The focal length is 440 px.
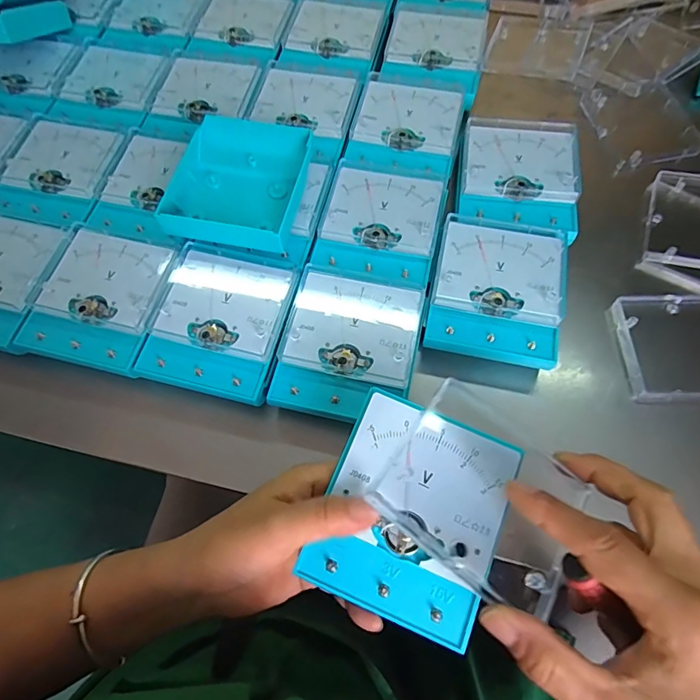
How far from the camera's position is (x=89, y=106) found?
44.8cm

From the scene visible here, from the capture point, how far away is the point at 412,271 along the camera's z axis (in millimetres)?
357

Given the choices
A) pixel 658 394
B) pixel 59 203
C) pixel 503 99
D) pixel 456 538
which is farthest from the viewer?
pixel 503 99

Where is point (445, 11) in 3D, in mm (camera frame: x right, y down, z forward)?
(103, -363, 483)

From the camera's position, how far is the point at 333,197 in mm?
387

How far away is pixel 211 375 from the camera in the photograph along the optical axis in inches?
12.94

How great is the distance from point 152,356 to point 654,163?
49.7 cm

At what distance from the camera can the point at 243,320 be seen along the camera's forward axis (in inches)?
13.41

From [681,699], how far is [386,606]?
0.125 metres

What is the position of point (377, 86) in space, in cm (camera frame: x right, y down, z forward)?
(2.7, -25.9, 44.1)

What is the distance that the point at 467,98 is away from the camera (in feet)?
1.432

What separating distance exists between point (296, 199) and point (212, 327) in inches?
5.08

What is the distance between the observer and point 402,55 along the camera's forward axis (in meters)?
0.458

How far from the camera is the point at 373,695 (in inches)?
13.69

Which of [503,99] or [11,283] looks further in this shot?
[503,99]

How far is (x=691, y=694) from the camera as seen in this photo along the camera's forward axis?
0.160m

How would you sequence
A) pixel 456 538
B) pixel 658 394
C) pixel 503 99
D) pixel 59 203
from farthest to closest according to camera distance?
pixel 503 99 > pixel 59 203 > pixel 658 394 > pixel 456 538

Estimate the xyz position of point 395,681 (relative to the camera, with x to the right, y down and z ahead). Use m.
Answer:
(0.048, 0.352, 0.459)

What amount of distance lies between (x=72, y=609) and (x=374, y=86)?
48.5 cm

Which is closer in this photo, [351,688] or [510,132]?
[351,688]

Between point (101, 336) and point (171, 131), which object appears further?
point (171, 131)

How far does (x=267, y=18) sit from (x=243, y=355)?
40.0 centimetres

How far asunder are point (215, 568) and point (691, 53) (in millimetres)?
636
